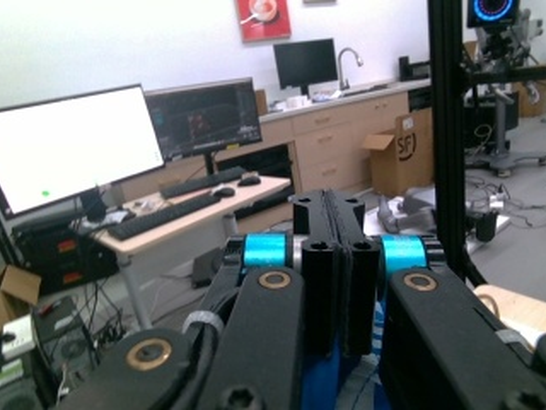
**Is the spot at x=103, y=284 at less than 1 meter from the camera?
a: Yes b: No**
b

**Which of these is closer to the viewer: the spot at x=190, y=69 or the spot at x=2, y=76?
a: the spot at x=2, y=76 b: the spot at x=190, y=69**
a

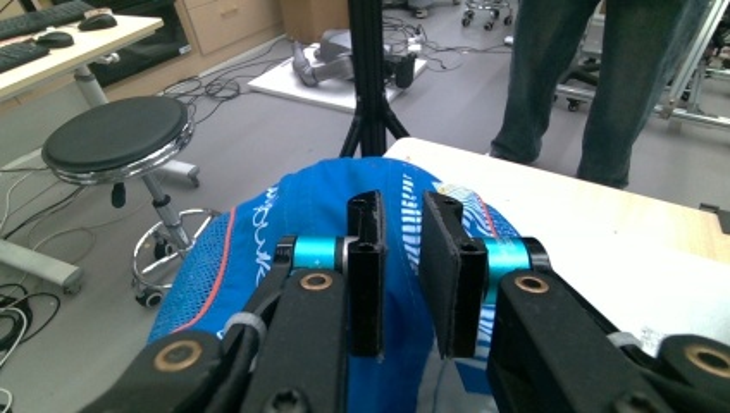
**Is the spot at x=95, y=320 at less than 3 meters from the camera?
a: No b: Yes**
b

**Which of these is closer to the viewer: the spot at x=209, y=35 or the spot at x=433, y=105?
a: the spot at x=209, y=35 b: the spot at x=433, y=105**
b

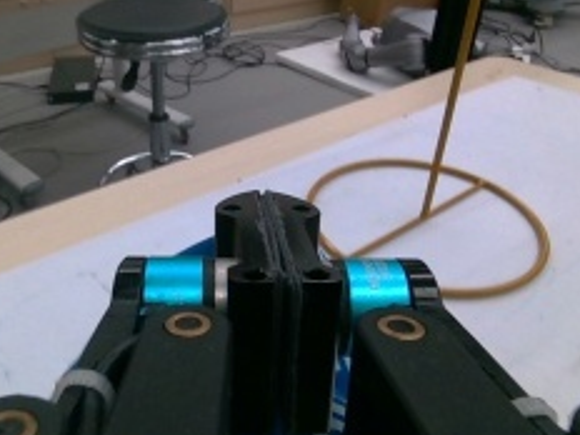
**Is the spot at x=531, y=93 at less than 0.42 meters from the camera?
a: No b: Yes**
a

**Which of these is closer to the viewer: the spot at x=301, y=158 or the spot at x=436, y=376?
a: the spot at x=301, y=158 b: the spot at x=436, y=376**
b

